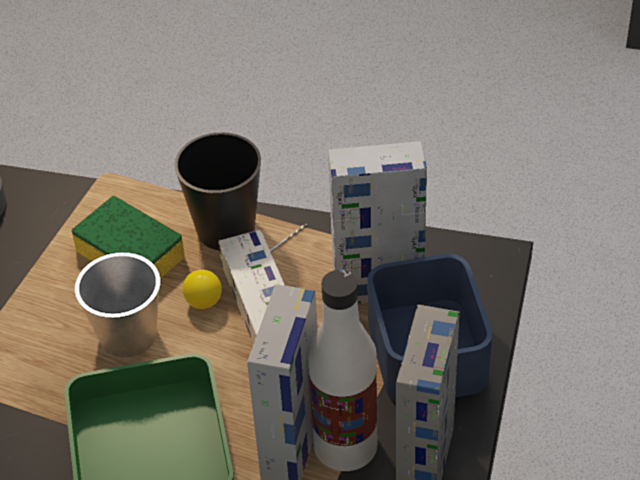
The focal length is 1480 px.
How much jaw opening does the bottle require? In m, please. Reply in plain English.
Around 0.06 m across.
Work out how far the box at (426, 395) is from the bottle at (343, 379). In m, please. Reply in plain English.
Just about 0.08 m.
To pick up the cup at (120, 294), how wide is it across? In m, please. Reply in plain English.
That'd be about 0.08 m.
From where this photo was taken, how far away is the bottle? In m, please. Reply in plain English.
That's 1.27 m.
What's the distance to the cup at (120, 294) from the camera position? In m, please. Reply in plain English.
Estimated at 1.49 m.
